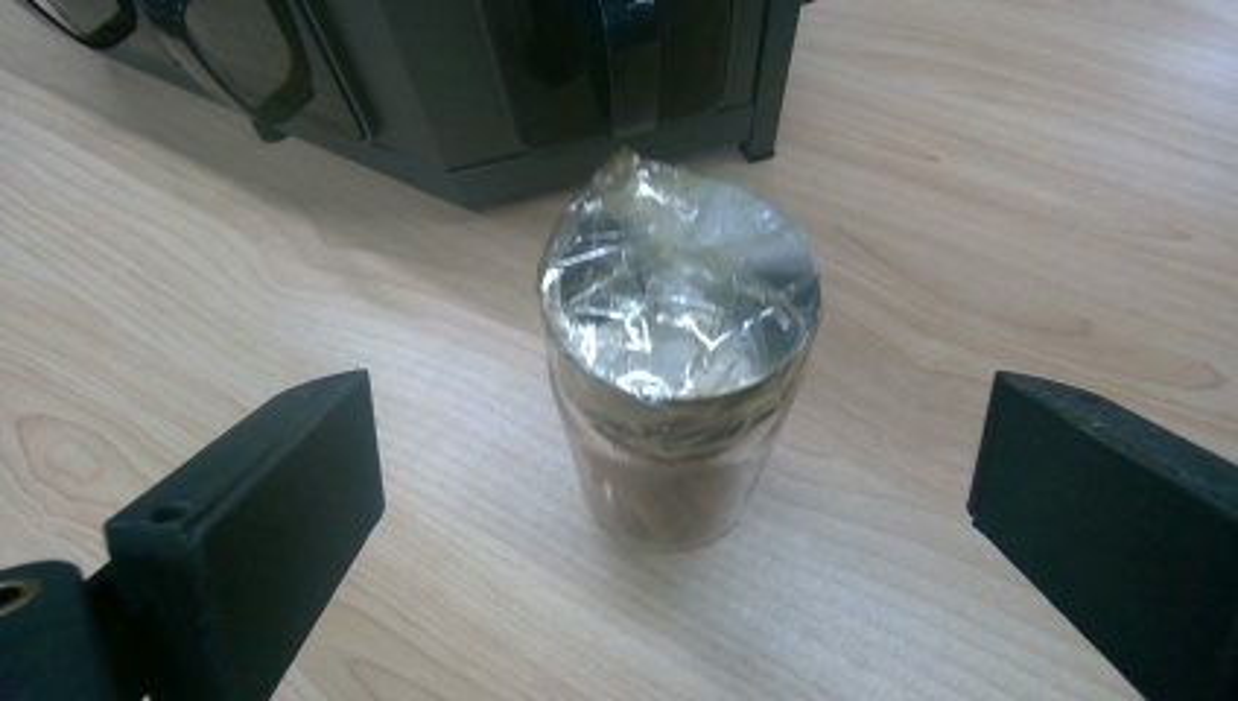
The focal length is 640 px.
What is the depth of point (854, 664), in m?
0.172
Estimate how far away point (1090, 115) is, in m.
0.273
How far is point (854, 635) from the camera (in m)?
0.176
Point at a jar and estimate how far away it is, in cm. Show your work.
Location: (675, 366)
Opposite edges: (542, 303), (789, 402)
Apparent size = √((789 − 542)² + (402 − 303)²) = 266 px
Real size ≈ 4.9 cm
Distance = focal length × real size / apparent size = 640 × 4.9 / 266 = 11.8 cm
